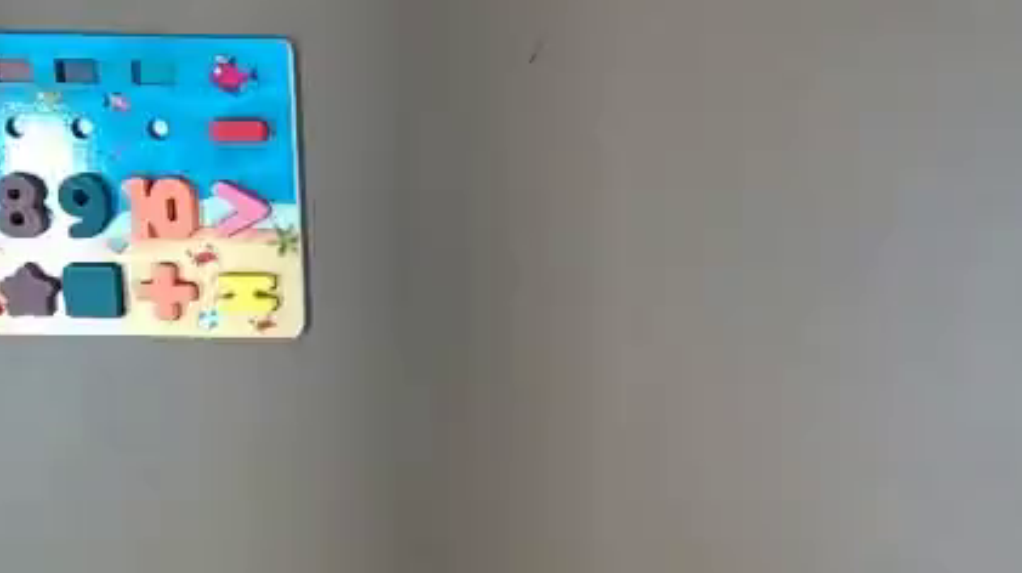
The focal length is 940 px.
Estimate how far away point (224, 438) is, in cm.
58.4
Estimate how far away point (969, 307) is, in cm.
57.0
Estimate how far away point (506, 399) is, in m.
0.58
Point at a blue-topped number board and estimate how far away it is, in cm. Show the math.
Position in the image: (57, 183)
Edge pixels: (75, 333), (80, 34)
Apparent size = sqrt((80 - 75)^2 + (333 - 34)^2) = 299 px
Physical size: about 17.8 cm
Depth = focal length * physical size / apparent size = 940 * 17.8 / 299 = 56.0 cm
